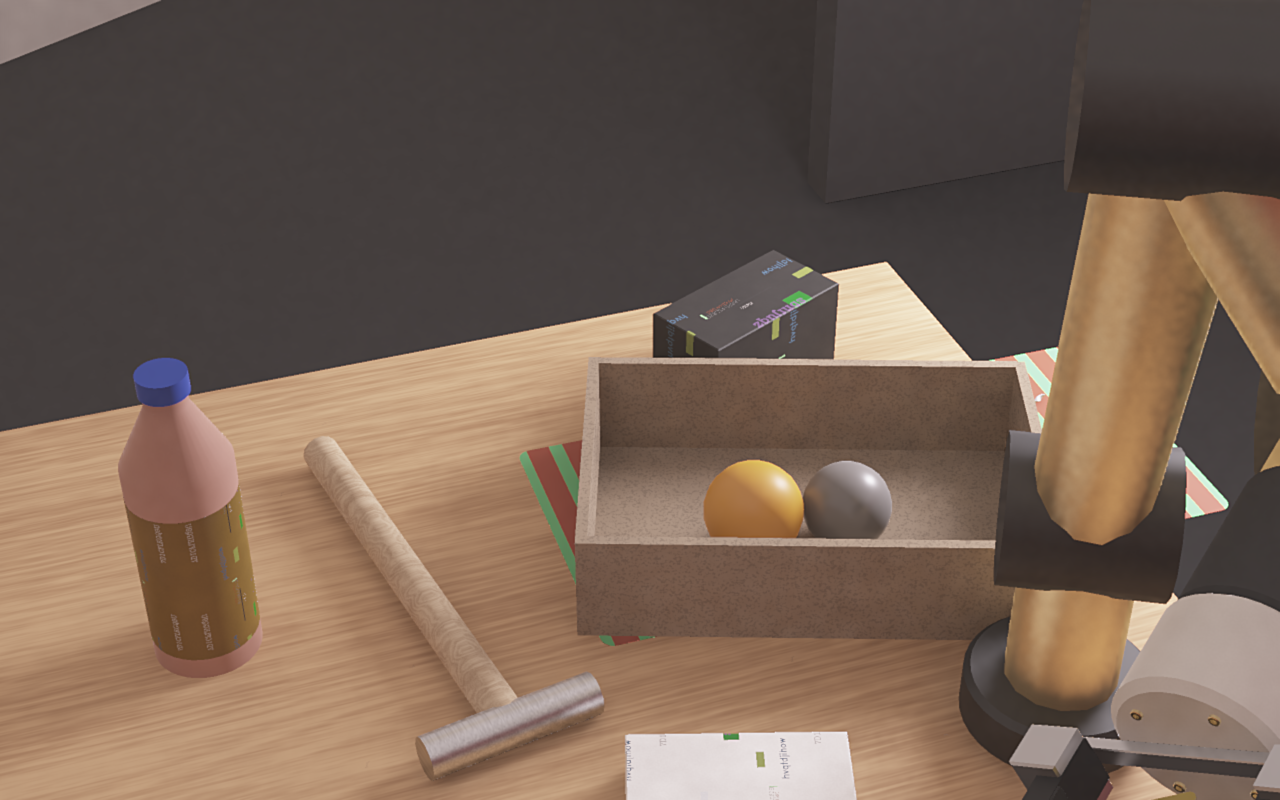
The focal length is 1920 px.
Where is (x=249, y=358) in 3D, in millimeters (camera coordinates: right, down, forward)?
(-599, -64, 2945)

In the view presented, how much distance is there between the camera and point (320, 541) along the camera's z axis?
1281 millimetres

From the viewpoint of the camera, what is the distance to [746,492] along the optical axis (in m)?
1.221

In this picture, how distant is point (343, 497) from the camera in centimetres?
128.4

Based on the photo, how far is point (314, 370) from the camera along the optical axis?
2918mm

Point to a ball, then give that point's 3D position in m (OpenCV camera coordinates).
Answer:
(847, 502), at (0.133, 0.066, 1.230)

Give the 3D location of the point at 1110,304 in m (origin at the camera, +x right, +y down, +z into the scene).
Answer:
(0.211, -0.043, 0.859)

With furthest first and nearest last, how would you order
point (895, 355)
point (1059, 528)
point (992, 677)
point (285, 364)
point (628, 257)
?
point (628, 257) → point (285, 364) → point (895, 355) → point (992, 677) → point (1059, 528)

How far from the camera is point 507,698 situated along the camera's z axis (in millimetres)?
1125

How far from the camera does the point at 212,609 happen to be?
1147 mm

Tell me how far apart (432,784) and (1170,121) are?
585 millimetres

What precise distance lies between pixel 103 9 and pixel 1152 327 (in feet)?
11.240

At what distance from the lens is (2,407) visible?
284.2 centimetres

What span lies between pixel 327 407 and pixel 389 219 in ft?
6.291

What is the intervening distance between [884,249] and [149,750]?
7.338 feet

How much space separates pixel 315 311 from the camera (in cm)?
305.2

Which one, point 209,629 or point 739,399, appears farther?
point 739,399

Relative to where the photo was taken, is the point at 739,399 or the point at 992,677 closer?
the point at 992,677
